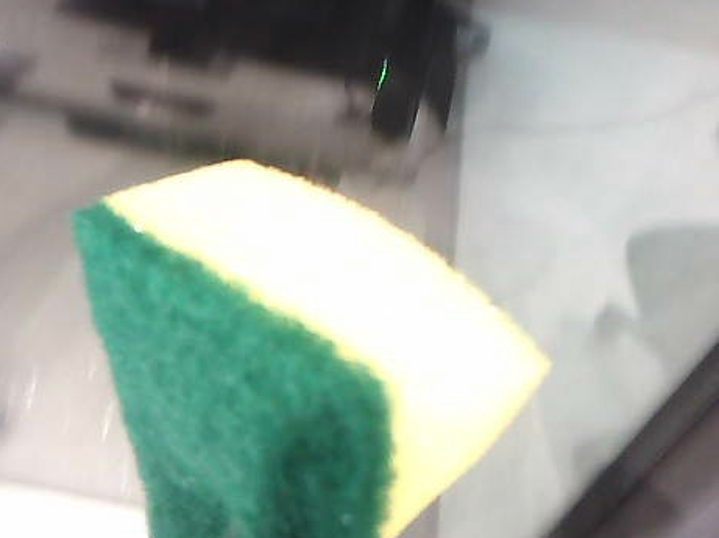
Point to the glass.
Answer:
(626,172)

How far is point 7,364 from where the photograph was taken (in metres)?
0.663

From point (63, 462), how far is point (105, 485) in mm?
42

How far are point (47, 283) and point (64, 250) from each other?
0.152 ft

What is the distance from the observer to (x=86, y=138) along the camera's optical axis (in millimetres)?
880

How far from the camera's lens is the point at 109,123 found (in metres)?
0.902

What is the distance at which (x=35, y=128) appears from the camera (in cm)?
87.5

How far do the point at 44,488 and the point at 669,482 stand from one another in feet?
1.568

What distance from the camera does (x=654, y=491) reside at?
0.411 metres

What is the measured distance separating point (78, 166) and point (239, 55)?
11.53 inches

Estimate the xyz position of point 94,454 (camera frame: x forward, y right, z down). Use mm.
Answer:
(623, -229, 160)

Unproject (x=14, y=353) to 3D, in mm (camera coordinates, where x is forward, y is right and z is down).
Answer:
(672, -324, 79)

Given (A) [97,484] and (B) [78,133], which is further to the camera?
(B) [78,133]

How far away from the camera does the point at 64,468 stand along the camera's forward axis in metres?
0.610

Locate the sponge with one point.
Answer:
[300,390]

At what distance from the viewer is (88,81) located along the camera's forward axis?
0.915m

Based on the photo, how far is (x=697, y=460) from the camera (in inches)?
14.55
